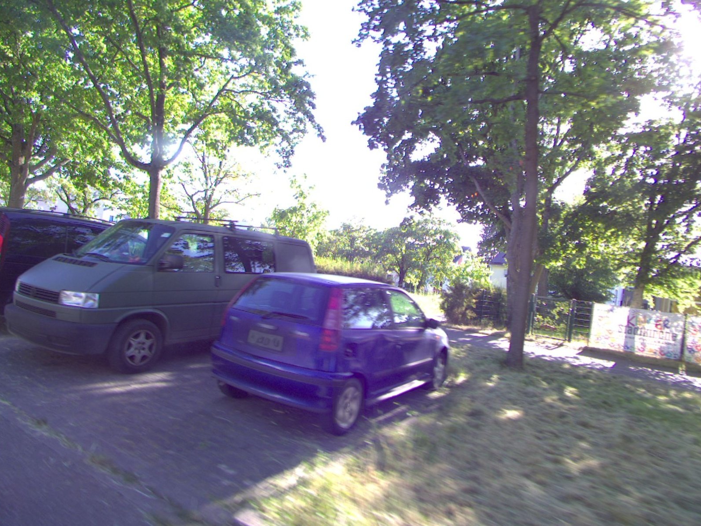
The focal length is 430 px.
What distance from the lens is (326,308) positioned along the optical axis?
3975mm

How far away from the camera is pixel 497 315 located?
1959 centimetres

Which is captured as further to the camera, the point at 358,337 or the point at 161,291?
the point at 161,291

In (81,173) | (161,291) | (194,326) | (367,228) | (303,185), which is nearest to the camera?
(161,291)

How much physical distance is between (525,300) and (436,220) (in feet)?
174

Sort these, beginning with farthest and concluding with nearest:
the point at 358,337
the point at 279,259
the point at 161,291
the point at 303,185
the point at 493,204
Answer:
the point at 303,185, the point at 493,204, the point at 279,259, the point at 161,291, the point at 358,337

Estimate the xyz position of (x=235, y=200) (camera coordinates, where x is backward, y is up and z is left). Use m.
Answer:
(-26.23, 3.64, 6.94)

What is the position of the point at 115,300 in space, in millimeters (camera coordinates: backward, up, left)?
(-4887, -401, 2645)

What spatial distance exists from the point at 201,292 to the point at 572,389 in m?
5.74

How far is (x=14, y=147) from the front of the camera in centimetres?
2074

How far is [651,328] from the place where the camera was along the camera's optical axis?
13.6 metres

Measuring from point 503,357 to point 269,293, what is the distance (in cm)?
569

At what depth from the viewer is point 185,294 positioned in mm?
5708

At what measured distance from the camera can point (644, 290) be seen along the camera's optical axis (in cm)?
1456

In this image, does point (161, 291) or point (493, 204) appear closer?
point (161, 291)

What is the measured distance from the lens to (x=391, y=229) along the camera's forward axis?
5754cm

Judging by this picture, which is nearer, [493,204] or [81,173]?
[493,204]

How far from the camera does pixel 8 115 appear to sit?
70.1 feet

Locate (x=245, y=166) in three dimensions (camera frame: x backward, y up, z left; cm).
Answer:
(-2289, 488, 554)

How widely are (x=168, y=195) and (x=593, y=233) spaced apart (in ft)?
68.1

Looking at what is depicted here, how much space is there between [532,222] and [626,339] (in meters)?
8.67

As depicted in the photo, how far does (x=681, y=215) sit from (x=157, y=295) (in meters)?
13.4

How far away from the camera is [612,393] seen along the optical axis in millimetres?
7023
